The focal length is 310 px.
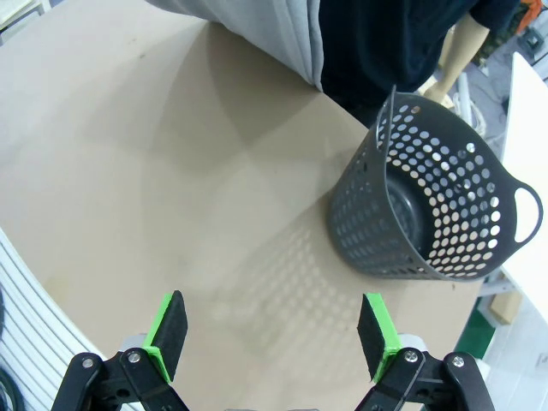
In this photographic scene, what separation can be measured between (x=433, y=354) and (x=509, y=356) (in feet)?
4.04

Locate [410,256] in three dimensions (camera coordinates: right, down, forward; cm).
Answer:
(14.7, 4.6, 31.2)

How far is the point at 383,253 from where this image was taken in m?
0.36

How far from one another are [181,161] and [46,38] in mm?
477

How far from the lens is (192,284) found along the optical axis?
421 mm

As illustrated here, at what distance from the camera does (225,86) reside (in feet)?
1.73

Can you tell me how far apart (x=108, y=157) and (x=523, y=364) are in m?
1.77

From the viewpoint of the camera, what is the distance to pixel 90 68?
480mm

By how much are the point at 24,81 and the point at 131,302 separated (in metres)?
0.50

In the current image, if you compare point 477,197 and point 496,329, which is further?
point 496,329

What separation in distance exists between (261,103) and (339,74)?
0.17m

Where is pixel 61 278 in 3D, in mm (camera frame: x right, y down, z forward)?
(-313, 95, 374)

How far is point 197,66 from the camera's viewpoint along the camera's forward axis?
0.53 m

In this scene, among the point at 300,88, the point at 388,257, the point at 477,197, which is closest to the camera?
the point at 388,257

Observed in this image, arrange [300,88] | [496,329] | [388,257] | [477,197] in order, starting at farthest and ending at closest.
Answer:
[496,329] → [300,88] → [477,197] → [388,257]

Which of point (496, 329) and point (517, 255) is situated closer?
point (517, 255)

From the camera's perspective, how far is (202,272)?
16.89 inches

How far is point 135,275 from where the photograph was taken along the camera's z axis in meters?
0.41

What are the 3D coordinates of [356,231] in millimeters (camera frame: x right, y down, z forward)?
(106, 23, 392)

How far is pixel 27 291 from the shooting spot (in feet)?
1.52

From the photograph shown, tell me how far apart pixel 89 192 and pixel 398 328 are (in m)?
0.55

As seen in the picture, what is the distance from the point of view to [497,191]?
376 millimetres

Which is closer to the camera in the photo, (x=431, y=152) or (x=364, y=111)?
(x=431, y=152)
